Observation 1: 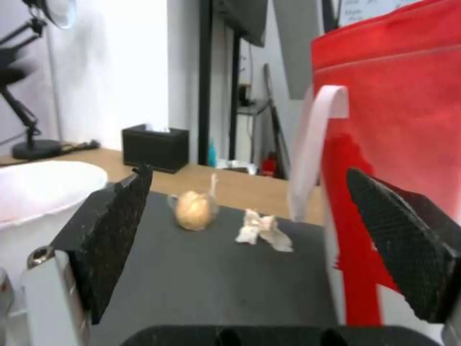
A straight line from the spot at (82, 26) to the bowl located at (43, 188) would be 648 mm long.
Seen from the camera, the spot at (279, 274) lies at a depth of 401 mm.
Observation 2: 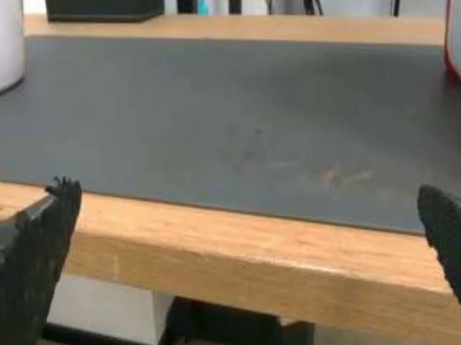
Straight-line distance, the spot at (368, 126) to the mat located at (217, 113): 116 mm.
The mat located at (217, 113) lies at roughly 331 mm from the camera.
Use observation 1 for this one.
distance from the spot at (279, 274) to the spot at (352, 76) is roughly 278 mm
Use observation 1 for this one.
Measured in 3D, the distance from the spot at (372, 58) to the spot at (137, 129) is 760 mm.
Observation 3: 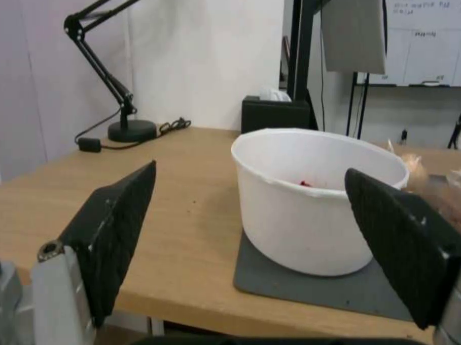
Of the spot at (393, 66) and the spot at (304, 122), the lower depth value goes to the spot at (304, 122).
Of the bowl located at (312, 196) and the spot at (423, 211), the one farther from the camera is the bowl located at (312, 196).
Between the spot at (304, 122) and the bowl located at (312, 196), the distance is 515 mm.
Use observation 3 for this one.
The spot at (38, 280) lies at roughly 64 mm from the camera.
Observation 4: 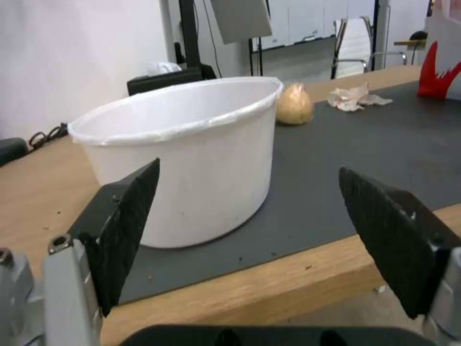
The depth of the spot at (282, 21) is 2786 mm.
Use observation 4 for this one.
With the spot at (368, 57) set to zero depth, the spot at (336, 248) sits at -2378 mm.
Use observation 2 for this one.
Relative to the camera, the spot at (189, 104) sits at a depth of 352 mm.
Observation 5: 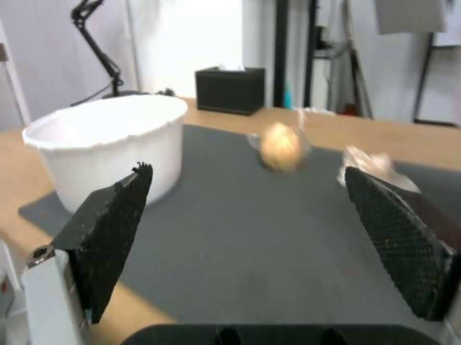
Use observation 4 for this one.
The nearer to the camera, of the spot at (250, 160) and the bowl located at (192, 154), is the bowl located at (192, 154).
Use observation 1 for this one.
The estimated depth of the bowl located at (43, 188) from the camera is 472 mm.
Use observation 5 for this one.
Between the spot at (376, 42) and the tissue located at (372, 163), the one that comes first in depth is the tissue located at (372, 163).
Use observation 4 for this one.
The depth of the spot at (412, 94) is 521 mm.
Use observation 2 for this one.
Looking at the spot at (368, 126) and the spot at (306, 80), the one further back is the spot at (306, 80).
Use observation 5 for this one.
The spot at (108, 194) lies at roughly 91 mm from the camera.
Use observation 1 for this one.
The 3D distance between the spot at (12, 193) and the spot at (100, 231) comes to 516 mm.
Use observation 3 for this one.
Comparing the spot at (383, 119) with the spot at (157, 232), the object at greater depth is the spot at (383, 119).
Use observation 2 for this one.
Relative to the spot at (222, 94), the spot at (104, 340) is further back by 832 mm.
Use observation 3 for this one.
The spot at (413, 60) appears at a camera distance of 2560 mm.
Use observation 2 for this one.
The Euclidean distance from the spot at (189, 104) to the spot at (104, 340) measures 1014 mm.
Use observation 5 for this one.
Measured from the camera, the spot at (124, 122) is 467 mm away.
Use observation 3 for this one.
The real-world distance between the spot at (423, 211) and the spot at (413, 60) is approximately 3210 mm.
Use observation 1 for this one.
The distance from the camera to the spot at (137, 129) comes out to 807 mm.
